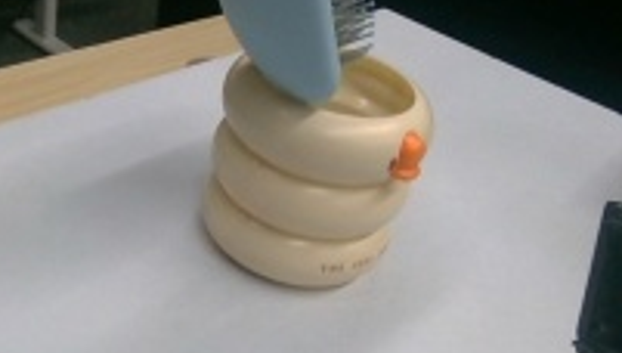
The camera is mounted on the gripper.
The range from the camera to the surface at (577, 301) is 40 centimeters.
The range from the camera to the surface at (533, 103) is 63 centimeters.
The range from the camera to the surface at (459, 119) is 56 centimeters.
The range from the camera to the surface at (106, 264) is 32 centimeters.
The range from the camera to the surface at (620, 178) is 55 centimeters.
